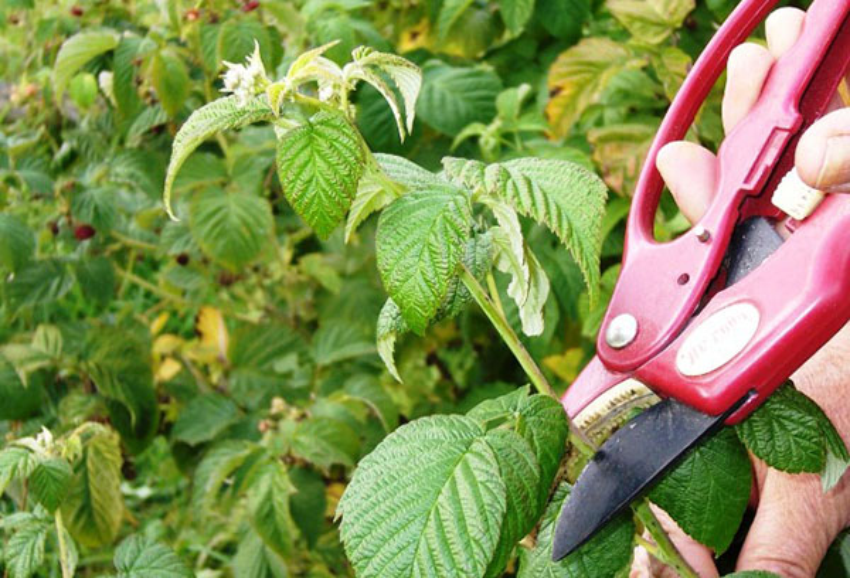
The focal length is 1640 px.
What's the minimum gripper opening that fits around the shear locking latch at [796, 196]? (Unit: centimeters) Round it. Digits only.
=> 1
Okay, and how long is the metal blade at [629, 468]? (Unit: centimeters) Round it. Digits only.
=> 6
